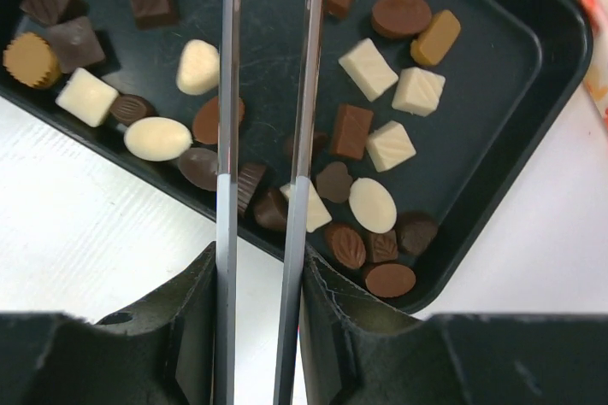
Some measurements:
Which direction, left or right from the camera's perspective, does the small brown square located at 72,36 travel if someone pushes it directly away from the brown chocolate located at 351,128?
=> left
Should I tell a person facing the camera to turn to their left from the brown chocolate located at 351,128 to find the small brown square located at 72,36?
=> no
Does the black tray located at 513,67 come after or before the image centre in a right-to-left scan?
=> before
